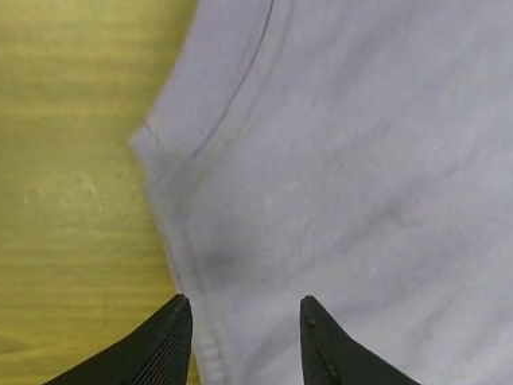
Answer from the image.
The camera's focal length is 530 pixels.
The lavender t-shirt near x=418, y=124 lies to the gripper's right.
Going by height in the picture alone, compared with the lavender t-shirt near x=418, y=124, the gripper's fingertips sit lower.
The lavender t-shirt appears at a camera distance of 164 mm.
